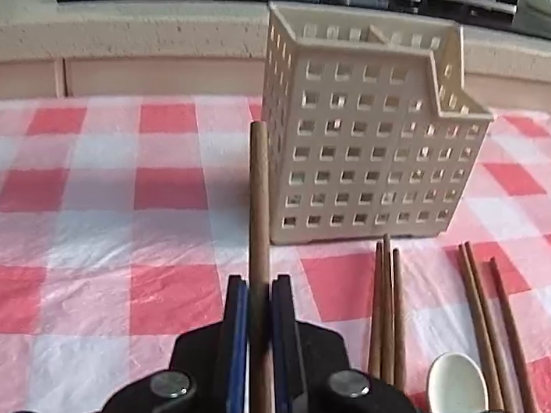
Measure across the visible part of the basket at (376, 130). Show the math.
Physical size ≈ 16.3 cm
Opposite edges: (371, 12), (384, 234)
Size in pixels = √((384 - 371)² + (234 - 12)²) = 222 px
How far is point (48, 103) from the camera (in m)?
0.48
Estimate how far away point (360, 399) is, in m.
0.08
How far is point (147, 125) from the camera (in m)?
0.46
